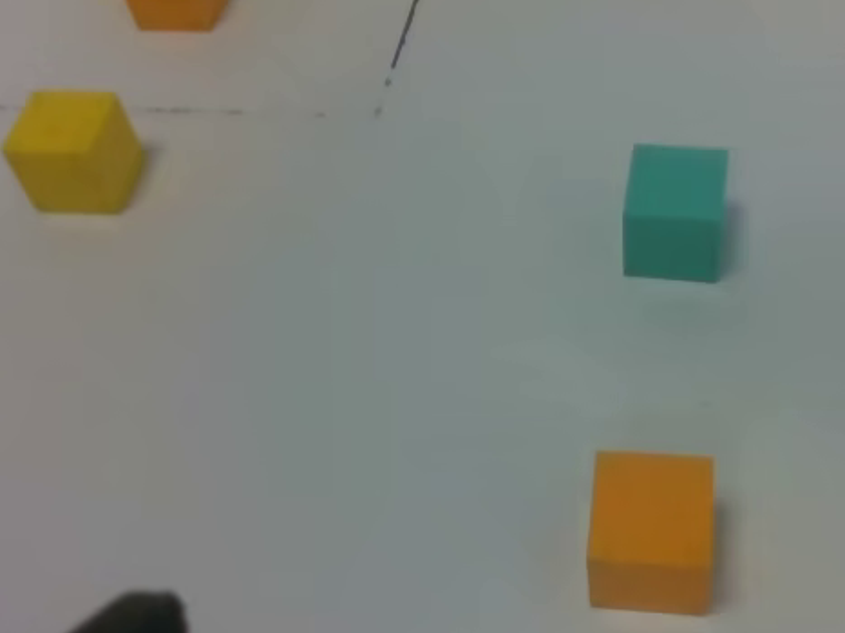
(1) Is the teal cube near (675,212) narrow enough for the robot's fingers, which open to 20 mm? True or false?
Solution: false
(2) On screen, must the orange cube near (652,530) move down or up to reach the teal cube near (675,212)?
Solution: up
